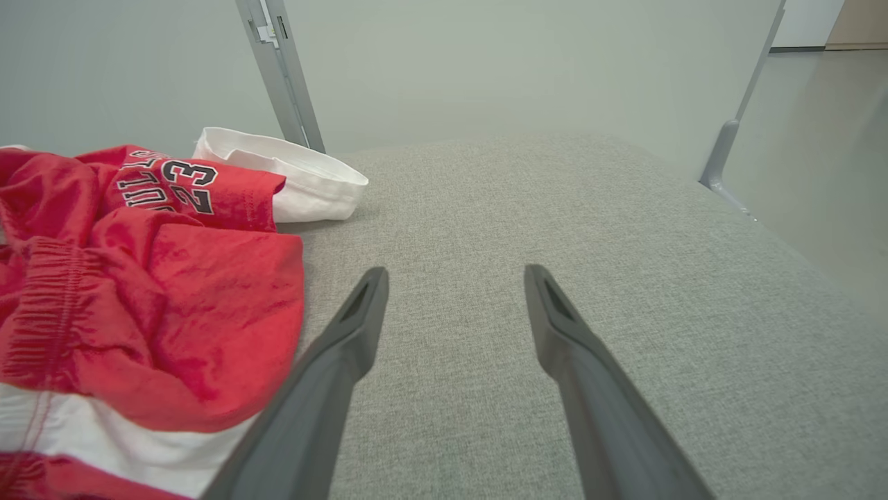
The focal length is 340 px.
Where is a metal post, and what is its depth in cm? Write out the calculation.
Location: (280, 77)
Opposite edges: (263, 81), (301, 69)
Size in pixels = sqrt((301 - 263)^2 + (81 - 69)^2) = 40 px
Actual size: about 7.5 cm
Depth = focal length * actual size / size in pixels = 340 * 7.5 / 40 = 63.8 cm
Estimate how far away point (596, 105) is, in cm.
74.5
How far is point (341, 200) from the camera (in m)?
0.272
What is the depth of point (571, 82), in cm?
71.2
